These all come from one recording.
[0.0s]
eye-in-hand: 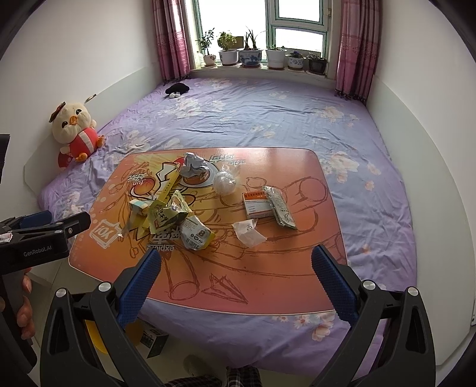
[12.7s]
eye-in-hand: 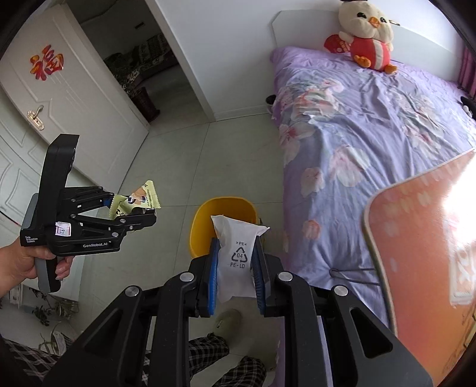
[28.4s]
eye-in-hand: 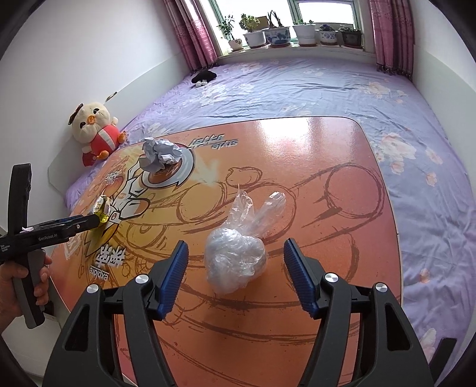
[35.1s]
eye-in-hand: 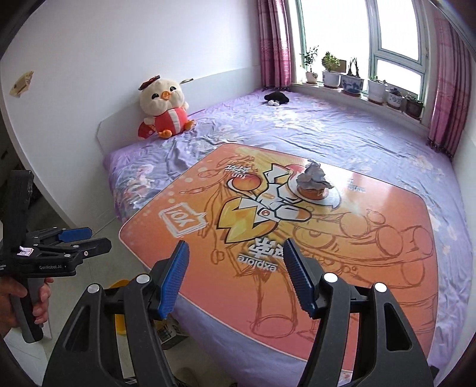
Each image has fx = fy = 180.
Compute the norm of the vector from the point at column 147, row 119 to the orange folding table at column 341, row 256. 1320 millimeters
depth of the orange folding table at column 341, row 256 219 millimeters
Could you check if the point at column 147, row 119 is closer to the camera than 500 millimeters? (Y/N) N
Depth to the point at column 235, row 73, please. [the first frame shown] 1545 millimeters
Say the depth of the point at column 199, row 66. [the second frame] 1009 millimeters
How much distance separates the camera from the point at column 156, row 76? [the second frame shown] 3196 millimeters
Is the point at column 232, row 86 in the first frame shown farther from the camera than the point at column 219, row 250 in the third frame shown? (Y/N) Y
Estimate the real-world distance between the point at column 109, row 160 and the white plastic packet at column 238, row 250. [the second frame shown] 1670 millimeters
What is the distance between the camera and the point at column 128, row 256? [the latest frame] 1094 millimeters
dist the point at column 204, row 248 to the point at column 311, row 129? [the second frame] 520 millimeters
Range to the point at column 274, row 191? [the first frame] 338 millimeters
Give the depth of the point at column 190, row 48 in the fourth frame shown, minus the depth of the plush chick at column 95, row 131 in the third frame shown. 231 millimeters
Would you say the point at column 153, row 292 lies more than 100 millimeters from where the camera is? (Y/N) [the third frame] N
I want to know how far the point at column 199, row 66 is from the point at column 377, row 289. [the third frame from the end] 1425 millimeters
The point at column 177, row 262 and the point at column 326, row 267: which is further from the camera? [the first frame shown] the point at column 177, row 262
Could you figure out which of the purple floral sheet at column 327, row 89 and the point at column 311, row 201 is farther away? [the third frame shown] the purple floral sheet at column 327, row 89
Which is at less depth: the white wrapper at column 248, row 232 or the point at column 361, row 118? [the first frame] the white wrapper at column 248, row 232
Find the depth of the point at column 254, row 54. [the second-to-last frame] 1320 millimeters
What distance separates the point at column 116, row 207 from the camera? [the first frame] 360 millimeters
